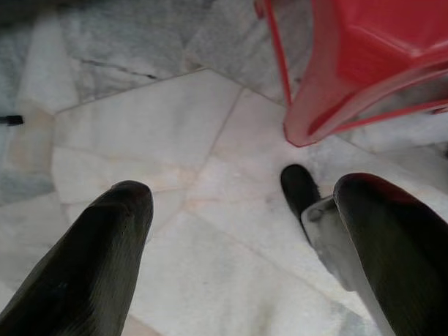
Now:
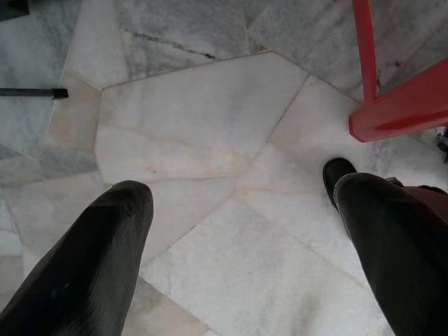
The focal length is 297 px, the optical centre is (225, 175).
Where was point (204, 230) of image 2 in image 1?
[159, 243]
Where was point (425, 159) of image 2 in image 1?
[359, 159]
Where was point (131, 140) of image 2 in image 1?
[84, 161]
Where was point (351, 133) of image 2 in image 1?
[287, 140]
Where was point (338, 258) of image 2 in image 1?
[287, 261]
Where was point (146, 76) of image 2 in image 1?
[95, 99]
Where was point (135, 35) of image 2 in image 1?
[82, 61]
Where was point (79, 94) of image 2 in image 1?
[33, 120]
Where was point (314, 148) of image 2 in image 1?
[255, 157]
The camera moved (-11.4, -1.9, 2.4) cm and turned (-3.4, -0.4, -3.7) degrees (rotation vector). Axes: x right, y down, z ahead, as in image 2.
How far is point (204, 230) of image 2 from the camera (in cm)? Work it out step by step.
Same point in image 1: (159, 243)
Lens distortion: small
Corrected for the turn = (159, 243) rotated by (3.4, 0.4, 3.7) degrees = (158, 220)
Parallax in x = 158 - 204 = -46 px
Pixels from centre = 158 - 225 = -67 px
Depth = (focal length * move right - pixels from centre * move ahead) / parallax = (297 * (-11.4) - (-67) * 2.4) / (-46) = (-3385.8 - (-160.8)) / (-46) = -3225 / (-46) = 70.1 cm
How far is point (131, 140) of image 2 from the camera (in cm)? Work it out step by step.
Same point in image 1: (84, 161)
Lens distortion: small
Corrected for the turn = (84, 161) rotated by (3.4, 0.4, 3.7) degrees = (88, 134)
Parallax in x = 88 - 131 = -43 px
Pixels from centre = 88 - 225 = -137 px
Depth = (focal length * move right - pixels from centre * move ahead) / parallax = (297 * (-11.4) - (-137) * 2.4) / (-43) = (-3385.8 - (-328.8)) / (-43) = -3057 / (-43) = 71.1 cm
